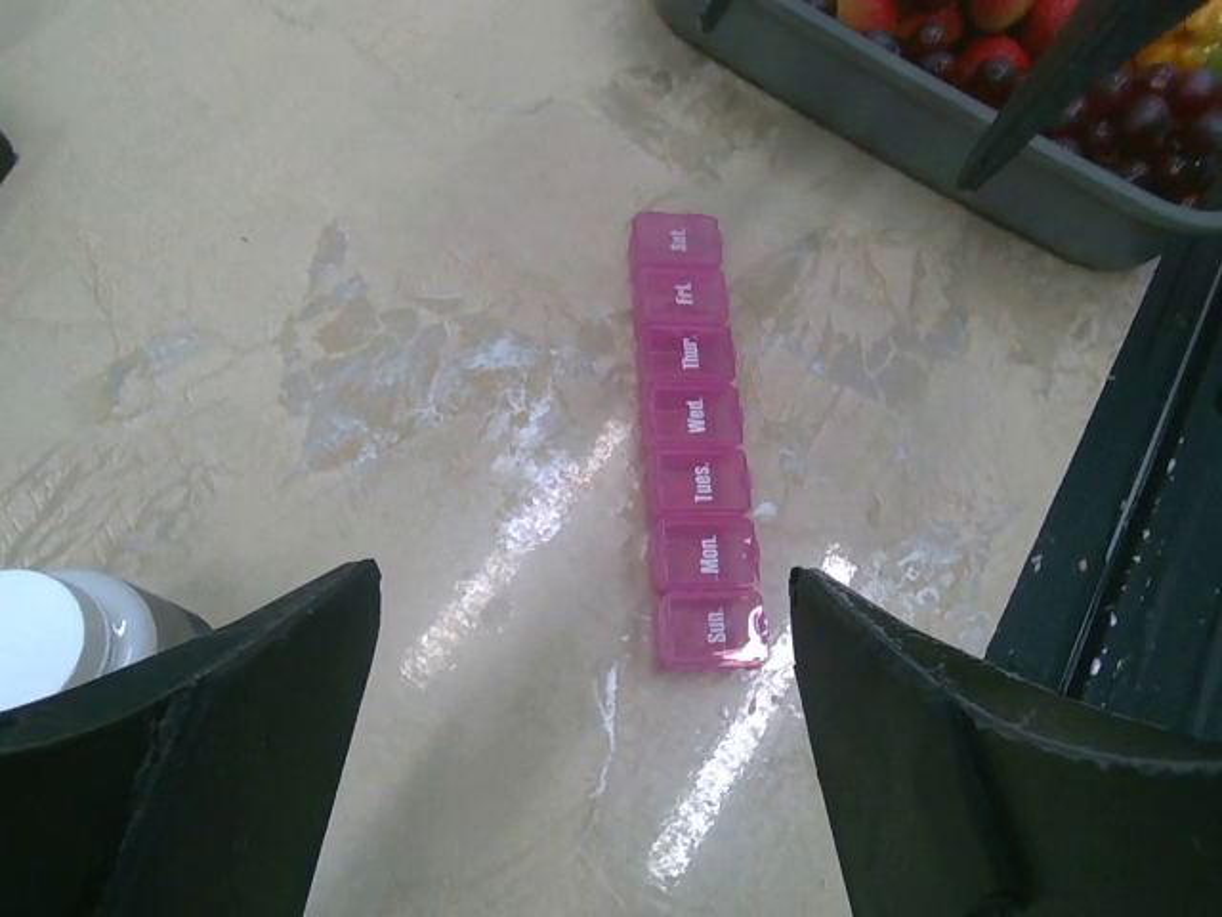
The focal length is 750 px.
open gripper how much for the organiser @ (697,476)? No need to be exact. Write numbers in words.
four centimetres

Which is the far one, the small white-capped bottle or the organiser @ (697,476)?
the organiser

